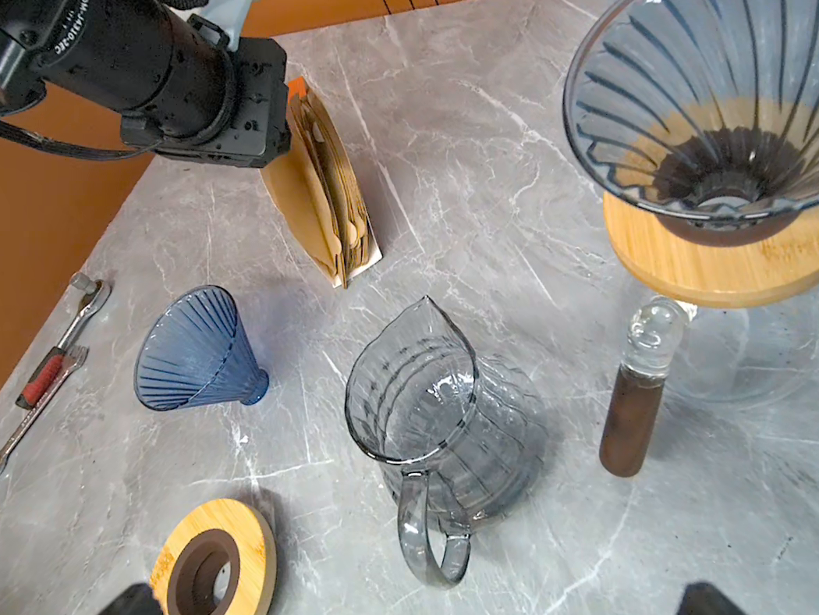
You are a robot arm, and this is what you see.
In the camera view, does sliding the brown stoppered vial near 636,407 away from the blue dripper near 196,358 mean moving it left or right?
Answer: Right
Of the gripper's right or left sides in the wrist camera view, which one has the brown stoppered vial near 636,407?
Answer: Right
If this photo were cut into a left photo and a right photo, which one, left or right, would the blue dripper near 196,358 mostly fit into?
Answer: Left
